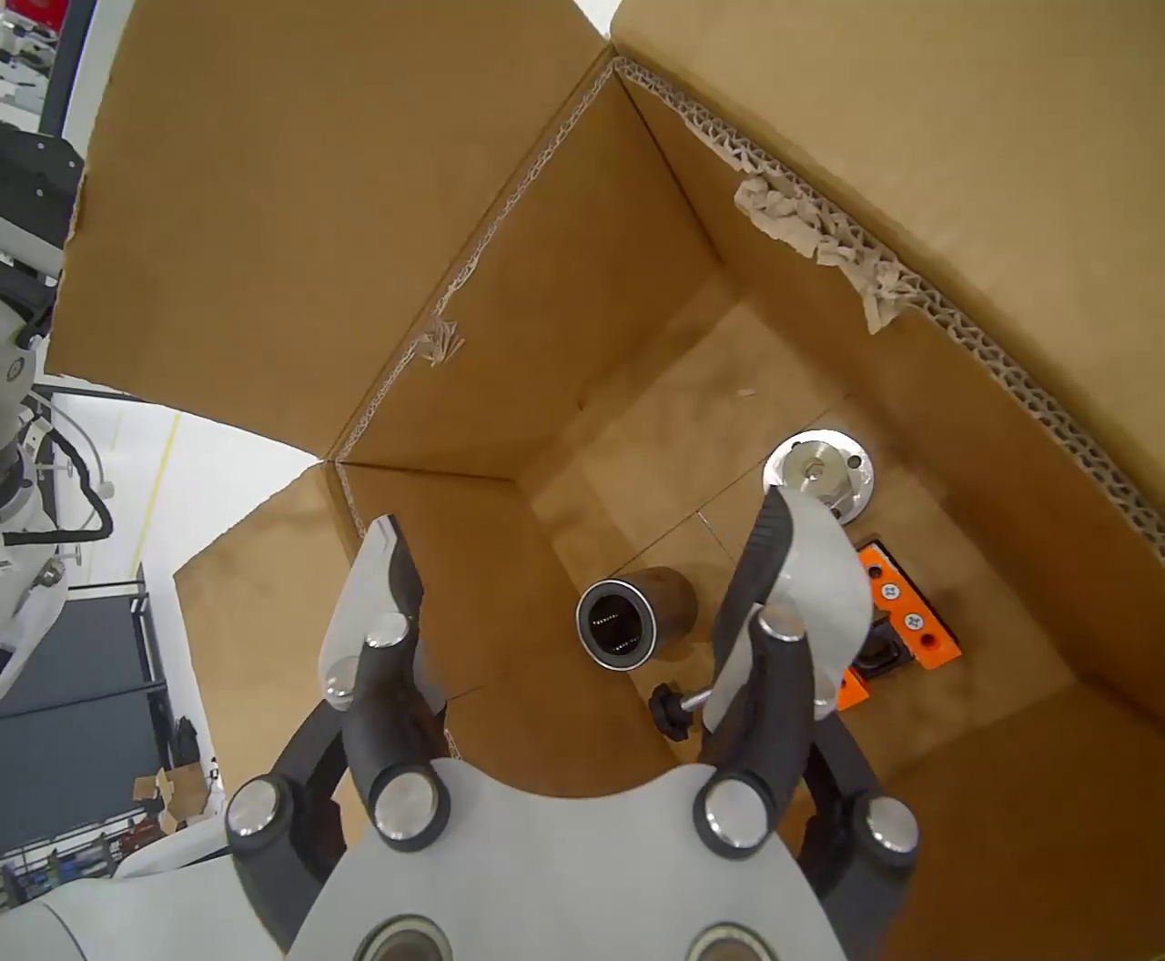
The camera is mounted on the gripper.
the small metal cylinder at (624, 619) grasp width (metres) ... 0.043
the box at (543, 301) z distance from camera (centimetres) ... 22.9
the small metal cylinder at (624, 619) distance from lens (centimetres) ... 24.6
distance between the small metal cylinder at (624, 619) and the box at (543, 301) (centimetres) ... 17.6
